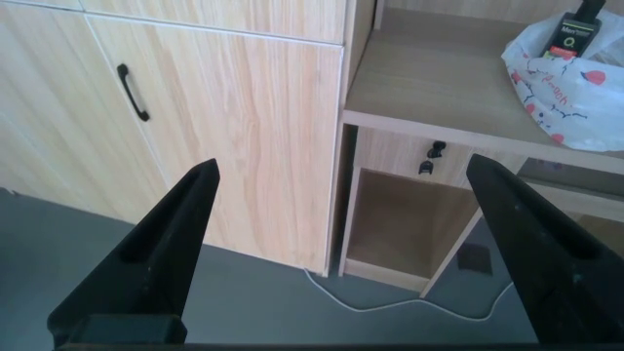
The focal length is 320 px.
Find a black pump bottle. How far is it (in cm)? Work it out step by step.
Position in the image: (575, 35)
Edge pixels: (560, 19), (593, 38)
Span in pixels = √((593 − 560)² + (38 − 19)²) = 38 px
Real span ≈ 6.2 cm
Depth = focal length × real span / span in pixels = 320 × 6.2 / 38 = 52.2 cm
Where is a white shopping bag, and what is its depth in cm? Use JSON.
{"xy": [571, 88], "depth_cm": 45.9}
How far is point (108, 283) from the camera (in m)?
0.075
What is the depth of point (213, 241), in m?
1.082
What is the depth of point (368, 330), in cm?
99.3
